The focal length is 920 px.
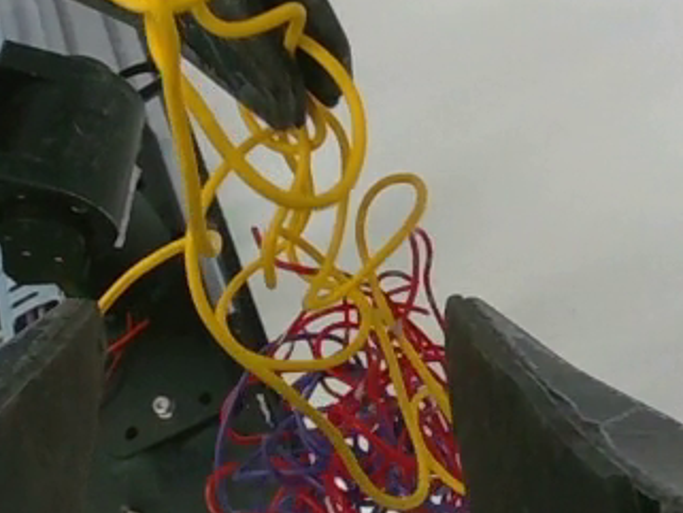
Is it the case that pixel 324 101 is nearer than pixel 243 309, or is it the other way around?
pixel 324 101

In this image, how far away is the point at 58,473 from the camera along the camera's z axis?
0.115 m

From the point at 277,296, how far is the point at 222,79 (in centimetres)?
33.1

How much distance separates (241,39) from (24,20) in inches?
21.77

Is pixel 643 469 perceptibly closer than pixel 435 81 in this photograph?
Yes

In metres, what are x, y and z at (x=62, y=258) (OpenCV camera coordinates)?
(-0.119, 0.001, 0.386)

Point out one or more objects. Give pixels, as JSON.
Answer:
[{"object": "cables", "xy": [350, 431]}]

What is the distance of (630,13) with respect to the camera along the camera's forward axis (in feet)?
1.608

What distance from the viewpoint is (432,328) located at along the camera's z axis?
1.432 ft

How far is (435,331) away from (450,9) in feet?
0.649

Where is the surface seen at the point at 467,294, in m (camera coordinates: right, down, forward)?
(0.058, 0.018, 0.440)

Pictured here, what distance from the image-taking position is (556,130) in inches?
18.46

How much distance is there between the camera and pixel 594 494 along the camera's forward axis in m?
0.079

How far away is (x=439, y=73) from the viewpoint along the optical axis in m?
0.505

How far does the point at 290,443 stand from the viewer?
422 millimetres

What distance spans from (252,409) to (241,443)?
0.017 m

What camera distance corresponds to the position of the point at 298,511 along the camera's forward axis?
16.02 inches

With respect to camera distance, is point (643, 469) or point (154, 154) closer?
point (643, 469)
